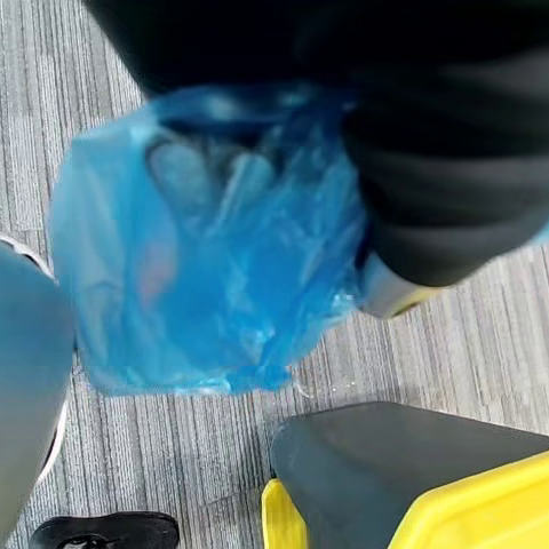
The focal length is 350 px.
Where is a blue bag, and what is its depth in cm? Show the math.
Position in the image: (208, 223)
Edges: (53, 246), (361, 234)
Apparent span = √((361 − 53)² + (246 − 234)²) = 308 px
Actual span ≈ 7.5 cm
Distance from the camera = focal length × actual span ÷ apparent span = 350 × 7.5 ÷ 308 = 8.5 cm
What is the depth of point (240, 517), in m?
0.572
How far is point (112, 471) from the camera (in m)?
0.510
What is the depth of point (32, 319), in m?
0.095
